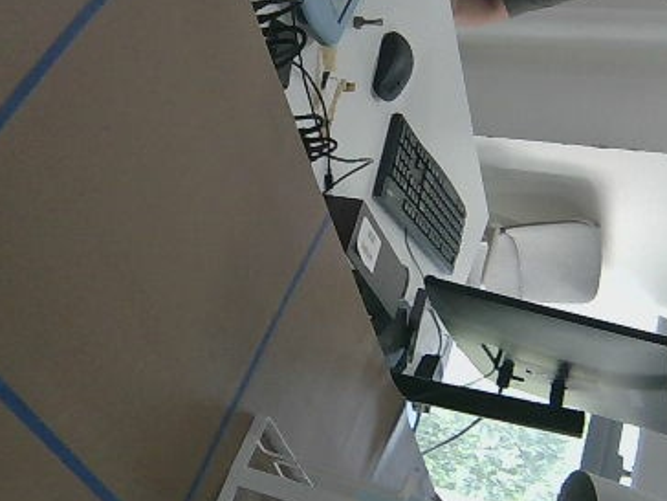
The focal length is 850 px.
Is distance camera to the point at (343, 28) smaller than 200 cm?
Answer:
yes
Is distance camera to the point at (72, 226) smaller than 33 cm?
Answer:
no
Is distance camera to the point at (424, 259) smaller than 300 cm?
Answer:
yes
Is distance camera to the point at (209, 404) smaller than 100 cm?
Answer:
yes
Is distance camera to the point at (634, 140) smaller than 200 cm?
Answer:
no
